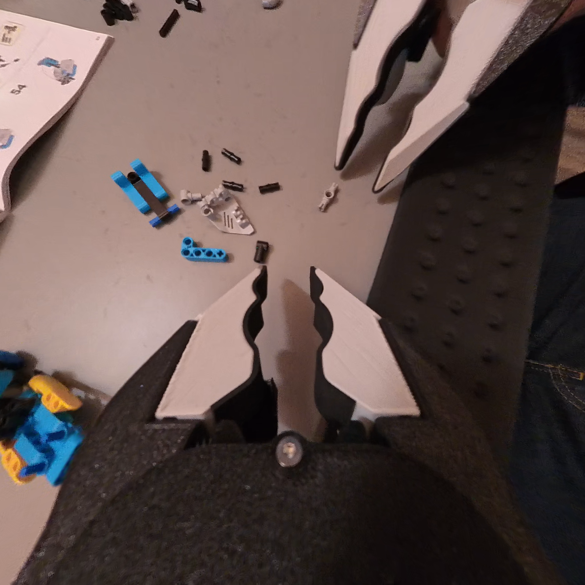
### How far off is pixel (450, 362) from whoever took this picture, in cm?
About 14.6 cm.

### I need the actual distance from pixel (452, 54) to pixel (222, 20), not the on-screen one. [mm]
Roughly 226 mm in a straight line.

